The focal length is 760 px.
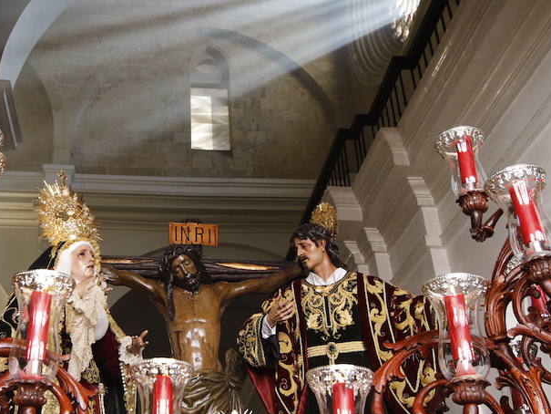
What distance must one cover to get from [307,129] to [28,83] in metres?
4.52

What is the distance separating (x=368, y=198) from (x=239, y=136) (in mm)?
5205

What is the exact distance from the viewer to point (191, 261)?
475 cm

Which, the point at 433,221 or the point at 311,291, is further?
the point at 433,221

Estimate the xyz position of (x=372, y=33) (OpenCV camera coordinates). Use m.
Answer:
(1.44, -2.62, 11.68)

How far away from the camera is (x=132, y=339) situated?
3925 mm

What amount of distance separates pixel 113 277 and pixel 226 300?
74 cm

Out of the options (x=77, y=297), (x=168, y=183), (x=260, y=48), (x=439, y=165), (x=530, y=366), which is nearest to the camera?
(x=530, y=366)

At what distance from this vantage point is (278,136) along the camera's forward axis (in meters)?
12.2

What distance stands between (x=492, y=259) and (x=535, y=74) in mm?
1246

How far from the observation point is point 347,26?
42.2 ft

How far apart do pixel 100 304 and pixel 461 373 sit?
221 cm

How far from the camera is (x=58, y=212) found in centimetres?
411

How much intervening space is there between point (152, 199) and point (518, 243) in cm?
845

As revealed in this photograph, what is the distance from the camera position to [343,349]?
4409mm

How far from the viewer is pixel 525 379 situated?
221 centimetres

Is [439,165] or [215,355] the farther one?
[439,165]

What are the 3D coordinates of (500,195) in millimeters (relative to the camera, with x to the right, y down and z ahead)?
(711, -36, 2508)

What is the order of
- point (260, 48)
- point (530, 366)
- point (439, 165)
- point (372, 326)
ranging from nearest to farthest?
point (530, 366), point (372, 326), point (439, 165), point (260, 48)

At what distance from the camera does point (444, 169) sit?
19.7 ft

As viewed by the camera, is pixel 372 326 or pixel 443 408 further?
pixel 372 326

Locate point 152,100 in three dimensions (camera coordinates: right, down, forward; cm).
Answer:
(-201, -172, 1216)

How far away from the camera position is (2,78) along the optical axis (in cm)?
553
